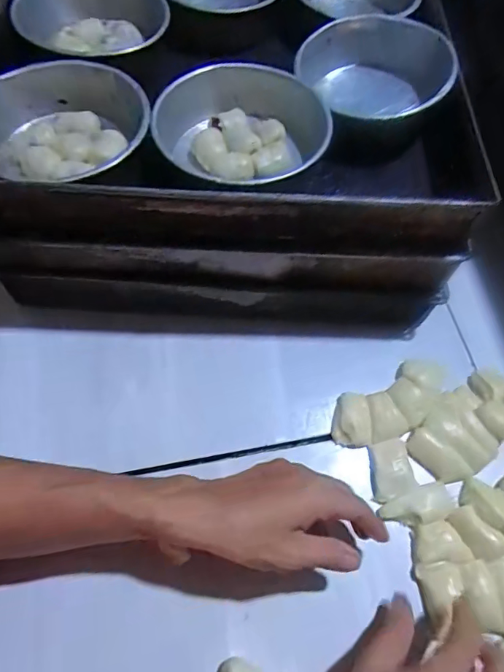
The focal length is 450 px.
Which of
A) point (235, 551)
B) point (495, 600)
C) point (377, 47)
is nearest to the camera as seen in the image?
point (235, 551)

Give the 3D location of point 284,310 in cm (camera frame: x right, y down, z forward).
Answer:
(3.5, -2.7, 46.5)

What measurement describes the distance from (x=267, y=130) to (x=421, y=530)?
1.275 ft

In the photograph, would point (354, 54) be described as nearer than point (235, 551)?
No

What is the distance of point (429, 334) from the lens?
492mm

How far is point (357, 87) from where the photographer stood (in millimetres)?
491

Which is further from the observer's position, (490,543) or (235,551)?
(490,543)

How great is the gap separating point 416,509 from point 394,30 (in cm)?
48.5

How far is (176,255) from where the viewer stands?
40.2cm

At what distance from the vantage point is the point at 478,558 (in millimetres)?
372

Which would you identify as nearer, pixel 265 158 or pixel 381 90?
pixel 265 158

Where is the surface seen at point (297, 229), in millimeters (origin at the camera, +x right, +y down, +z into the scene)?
(40, -93, 384)

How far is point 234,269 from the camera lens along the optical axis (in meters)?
0.417

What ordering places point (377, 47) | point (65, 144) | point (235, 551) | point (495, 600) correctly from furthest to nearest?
point (377, 47), point (65, 144), point (495, 600), point (235, 551)

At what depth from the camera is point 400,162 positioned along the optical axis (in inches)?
17.86

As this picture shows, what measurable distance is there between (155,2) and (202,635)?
66.0cm

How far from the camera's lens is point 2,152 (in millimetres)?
430

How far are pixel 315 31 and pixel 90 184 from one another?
30.6cm

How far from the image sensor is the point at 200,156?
430 millimetres

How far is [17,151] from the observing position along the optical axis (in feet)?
1.381

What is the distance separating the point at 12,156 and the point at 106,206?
5.33 inches

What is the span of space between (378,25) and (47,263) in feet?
1.384

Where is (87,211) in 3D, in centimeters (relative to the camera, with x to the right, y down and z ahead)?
(-13.4, -10.2, 36.7)
